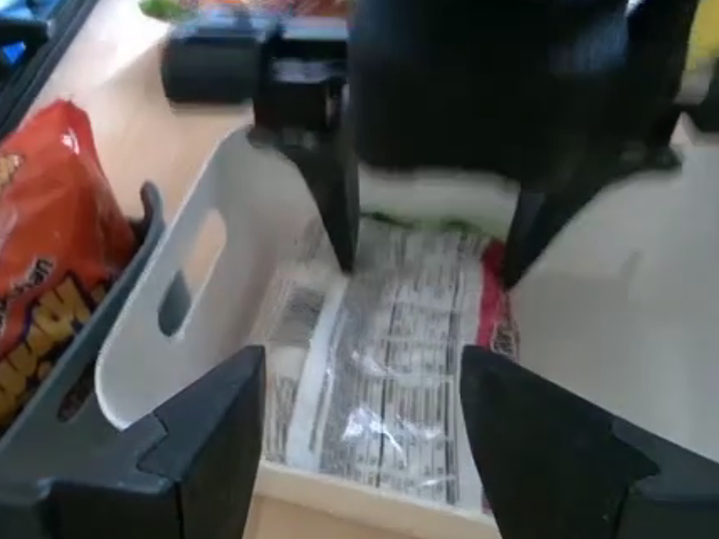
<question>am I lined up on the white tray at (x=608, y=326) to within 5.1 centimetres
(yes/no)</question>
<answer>no</answer>
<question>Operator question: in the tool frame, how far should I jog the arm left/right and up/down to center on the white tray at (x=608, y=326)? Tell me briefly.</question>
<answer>It's 11.5 centimetres right and 4.4 centimetres down.</answer>
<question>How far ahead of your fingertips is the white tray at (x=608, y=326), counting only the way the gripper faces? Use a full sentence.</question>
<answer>Counting only the direction the gripper points, the white tray at (x=608, y=326) is ahead of the jaw tips by 10.9 centimetres.</answer>
